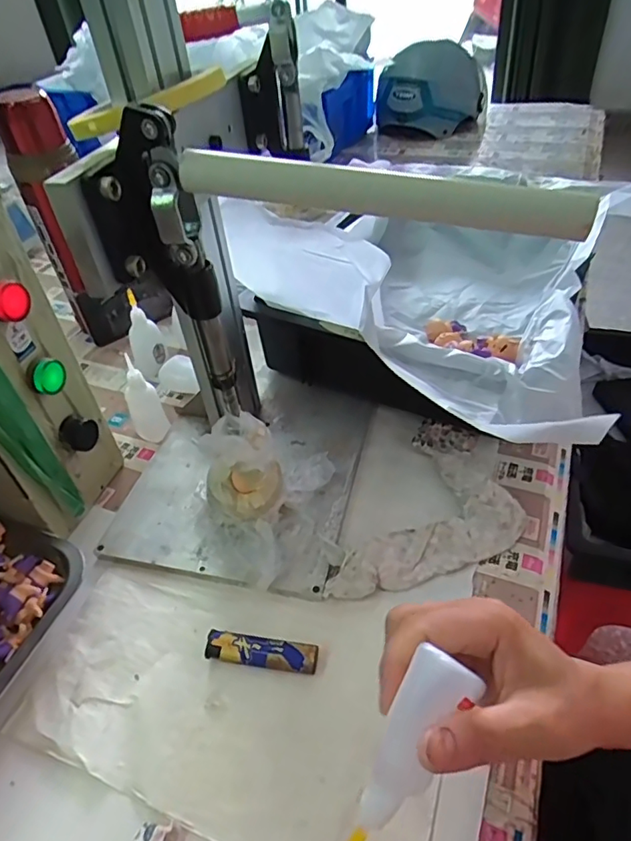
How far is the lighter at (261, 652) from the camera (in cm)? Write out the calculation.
Edge pixels: (205, 644), (317, 662)
True size: about 8.1 cm
Apparent size = sqrt((317 - 205)^2 + (662 - 644)^2) = 113 px
Focal length: about 530 px
Depth = focal length * true size / apparent size = 530 * 8.1 / 113 = 38.0 cm
